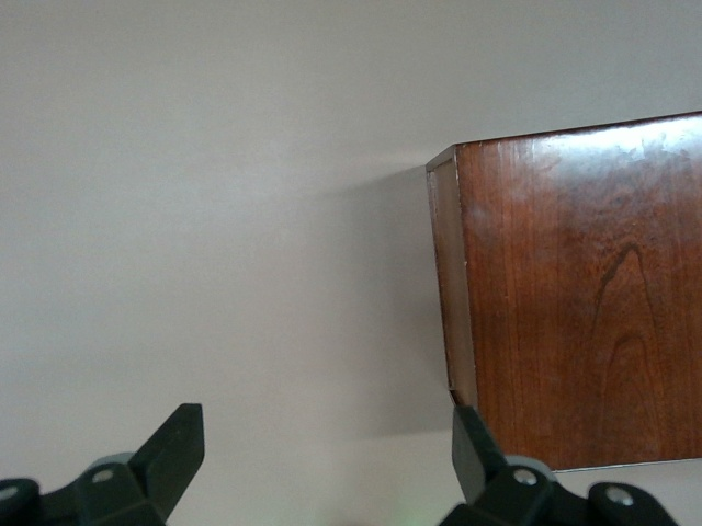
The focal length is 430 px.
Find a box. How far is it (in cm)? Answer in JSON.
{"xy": [570, 297], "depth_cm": 41.1}
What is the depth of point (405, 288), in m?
0.63
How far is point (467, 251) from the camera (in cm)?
40.9
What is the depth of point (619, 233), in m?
0.40
